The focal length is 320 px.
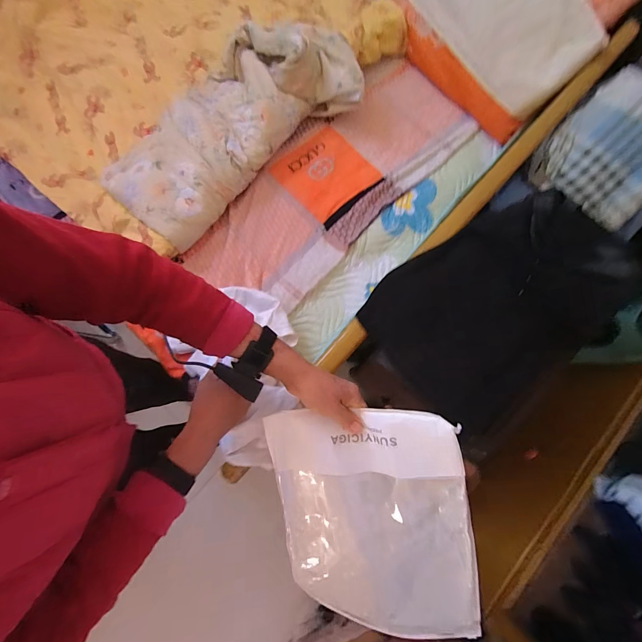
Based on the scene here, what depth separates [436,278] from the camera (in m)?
0.66

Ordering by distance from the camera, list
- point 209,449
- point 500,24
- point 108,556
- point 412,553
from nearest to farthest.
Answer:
point 108,556, point 209,449, point 412,553, point 500,24

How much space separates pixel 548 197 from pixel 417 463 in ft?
1.80

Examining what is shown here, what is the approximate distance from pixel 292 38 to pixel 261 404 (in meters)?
0.87

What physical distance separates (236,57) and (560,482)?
4.871ft

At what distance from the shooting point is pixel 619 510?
74.2cm

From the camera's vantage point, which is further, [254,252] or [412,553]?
[254,252]

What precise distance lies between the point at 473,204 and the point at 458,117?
41.4 centimetres

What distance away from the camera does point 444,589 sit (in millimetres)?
481

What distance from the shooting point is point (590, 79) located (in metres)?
0.79

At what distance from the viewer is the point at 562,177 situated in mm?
765

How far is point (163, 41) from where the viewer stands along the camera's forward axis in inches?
36.23

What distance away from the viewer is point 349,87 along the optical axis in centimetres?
85.0

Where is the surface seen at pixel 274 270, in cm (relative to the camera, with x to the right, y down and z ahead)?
(-12.5, -13.2, 84.0)

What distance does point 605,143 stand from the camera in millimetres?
759

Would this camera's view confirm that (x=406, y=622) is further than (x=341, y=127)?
No

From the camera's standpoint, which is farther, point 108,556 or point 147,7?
point 147,7

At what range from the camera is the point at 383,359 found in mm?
629

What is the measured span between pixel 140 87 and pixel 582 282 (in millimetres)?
1190

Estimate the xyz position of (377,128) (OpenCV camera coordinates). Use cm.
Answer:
(16.4, -57.0, 96.0)

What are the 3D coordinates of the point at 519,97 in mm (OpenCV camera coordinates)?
(515, -584, 862)

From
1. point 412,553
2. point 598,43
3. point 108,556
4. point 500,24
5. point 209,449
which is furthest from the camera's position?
point 500,24

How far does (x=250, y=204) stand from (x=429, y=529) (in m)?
0.81
